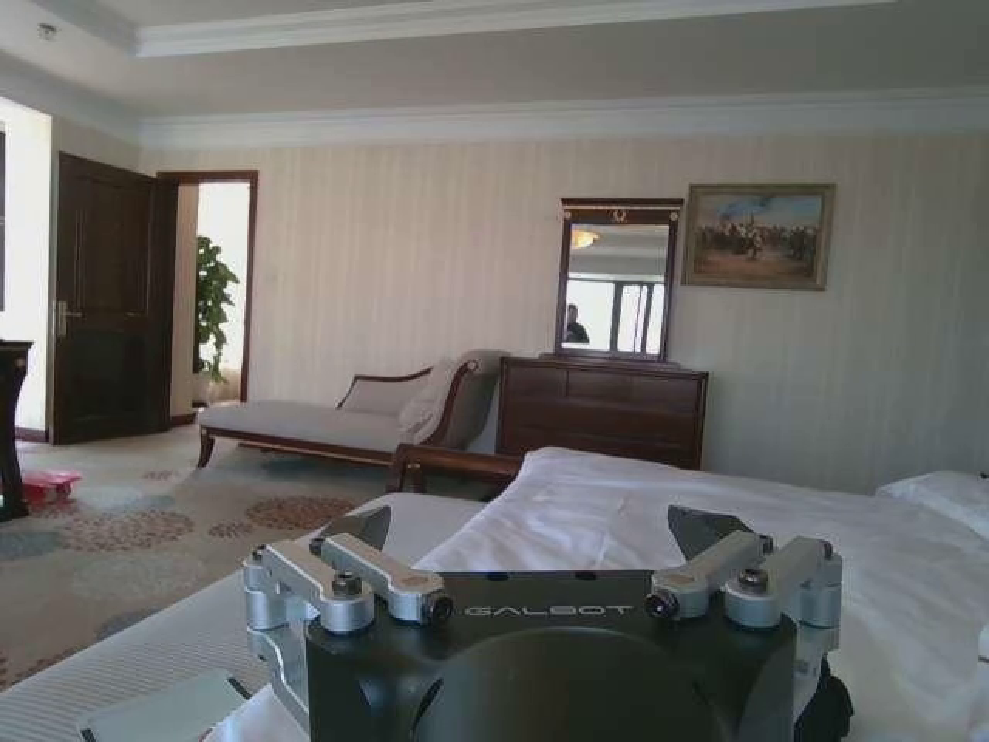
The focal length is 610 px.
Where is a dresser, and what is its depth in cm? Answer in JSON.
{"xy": [637, 410], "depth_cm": 334.3}
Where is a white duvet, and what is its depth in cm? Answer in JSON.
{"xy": [578, 510], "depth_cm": 129.0}
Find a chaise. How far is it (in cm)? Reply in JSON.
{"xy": [435, 405], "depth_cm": 351.6}
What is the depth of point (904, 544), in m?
1.183
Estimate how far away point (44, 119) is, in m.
4.053
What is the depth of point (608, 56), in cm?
317.2
